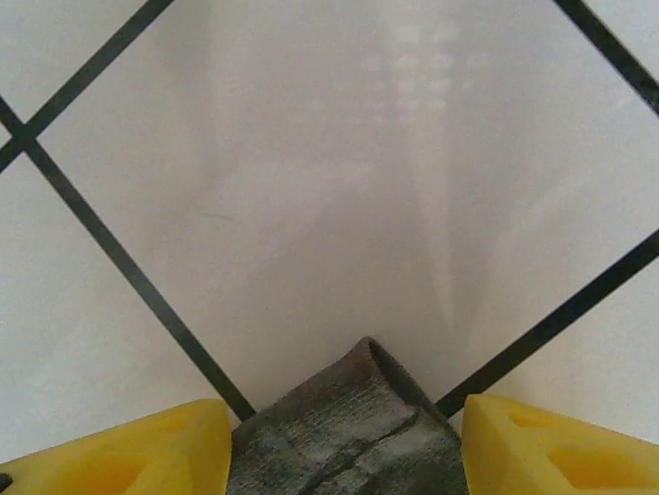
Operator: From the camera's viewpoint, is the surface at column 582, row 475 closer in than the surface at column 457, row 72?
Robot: Yes
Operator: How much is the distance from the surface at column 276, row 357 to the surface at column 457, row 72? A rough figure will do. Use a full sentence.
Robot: Going straight from the surface at column 276, row 357 to the surface at column 457, row 72 covers 67 mm.
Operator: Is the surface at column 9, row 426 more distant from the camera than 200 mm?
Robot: No
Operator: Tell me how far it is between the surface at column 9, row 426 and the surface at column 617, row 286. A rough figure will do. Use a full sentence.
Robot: From the surface at column 9, row 426 to the surface at column 617, row 286 it is 132 mm.
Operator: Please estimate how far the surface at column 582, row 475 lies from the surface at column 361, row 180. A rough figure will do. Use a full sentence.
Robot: The estimated distance from the surface at column 361, row 180 to the surface at column 582, row 475 is 61 mm.
